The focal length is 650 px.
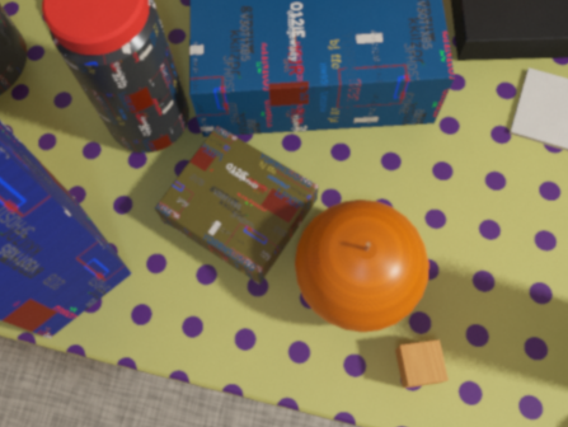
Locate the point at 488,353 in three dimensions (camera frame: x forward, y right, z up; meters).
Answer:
(0.425, 0.130, -0.089)

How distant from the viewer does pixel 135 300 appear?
1.443 feet

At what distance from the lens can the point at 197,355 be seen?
1.404 feet

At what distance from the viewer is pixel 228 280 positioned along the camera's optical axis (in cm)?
44.3

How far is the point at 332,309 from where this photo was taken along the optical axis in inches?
14.98

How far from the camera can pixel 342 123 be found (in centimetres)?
46.8

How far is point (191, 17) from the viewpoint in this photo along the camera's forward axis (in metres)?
0.43

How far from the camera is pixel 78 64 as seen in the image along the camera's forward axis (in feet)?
1.16

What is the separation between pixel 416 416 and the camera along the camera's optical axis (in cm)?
41.4

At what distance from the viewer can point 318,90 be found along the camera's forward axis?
0.42 metres

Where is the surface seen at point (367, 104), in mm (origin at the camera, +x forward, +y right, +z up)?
(442, 57, 74)

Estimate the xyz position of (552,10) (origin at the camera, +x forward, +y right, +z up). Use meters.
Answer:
(0.472, 0.192, 0.146)

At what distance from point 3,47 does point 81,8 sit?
0.501 feet
